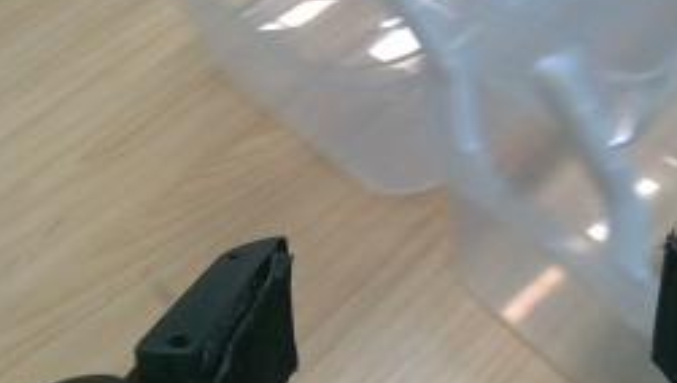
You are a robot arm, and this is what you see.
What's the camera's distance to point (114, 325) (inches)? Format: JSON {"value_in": 10.5}
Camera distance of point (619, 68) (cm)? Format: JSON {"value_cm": 29.2}
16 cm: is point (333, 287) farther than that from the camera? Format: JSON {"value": true}
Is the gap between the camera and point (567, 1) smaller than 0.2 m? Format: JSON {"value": false}
